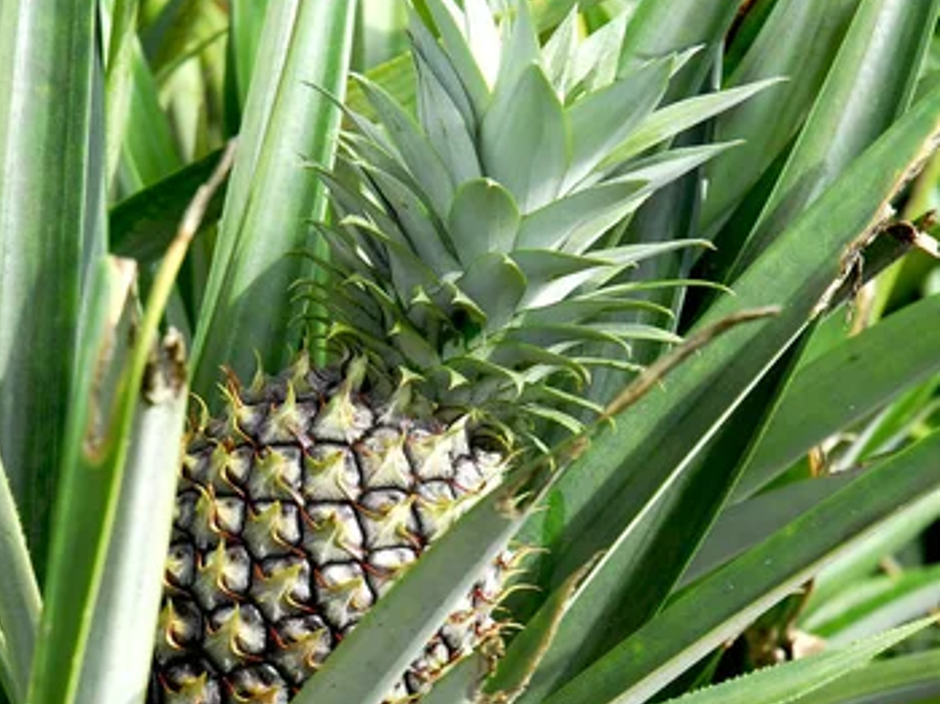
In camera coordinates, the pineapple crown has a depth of 81.9cm.
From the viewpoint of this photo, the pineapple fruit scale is 85.8cm away.
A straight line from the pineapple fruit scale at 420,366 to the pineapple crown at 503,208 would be 6.9cm long.
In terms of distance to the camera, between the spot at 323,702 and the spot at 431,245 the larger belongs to the spot at 431,245.
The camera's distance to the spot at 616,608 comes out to 86.1cm.
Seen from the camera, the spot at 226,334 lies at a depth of 90.5cm.
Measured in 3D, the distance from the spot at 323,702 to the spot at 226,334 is 22.2cm.
